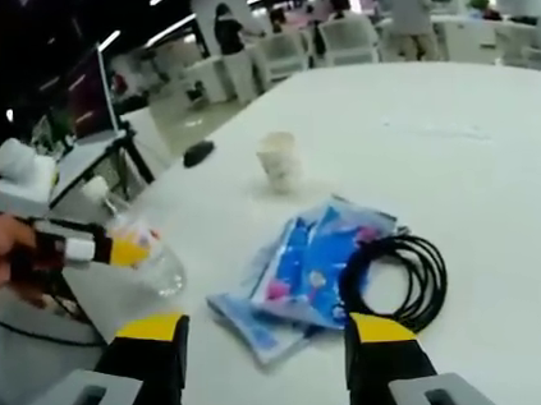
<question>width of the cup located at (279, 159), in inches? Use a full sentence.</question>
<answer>The physical width of the cup located at (279, 159) comes out to 2.1 inches.</answer>
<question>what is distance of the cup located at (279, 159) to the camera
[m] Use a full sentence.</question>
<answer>Relative to the camera, the cup located at (279, 159) sits at a depth of 0.396 meters.</answer>
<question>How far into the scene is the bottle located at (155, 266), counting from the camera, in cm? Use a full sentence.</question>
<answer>The camera sees the bottle located at (155, 266) at a depth of 29.3 centimeters.</answer>
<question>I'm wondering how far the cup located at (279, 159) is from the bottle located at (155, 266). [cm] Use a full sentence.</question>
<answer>Going straight from the bottle located at (155, 266) to the cup located at (279, 159) covers 22.8 centimeters.</answer>
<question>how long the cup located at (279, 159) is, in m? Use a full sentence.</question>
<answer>In real life, the cup located at (279, 159) is about 0.102 meters long.</answer>
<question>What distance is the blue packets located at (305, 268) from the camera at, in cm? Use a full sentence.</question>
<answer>The estimated depth of the blue packets located at (305, 268) from the camera is 25.9 centimeters.</answer>
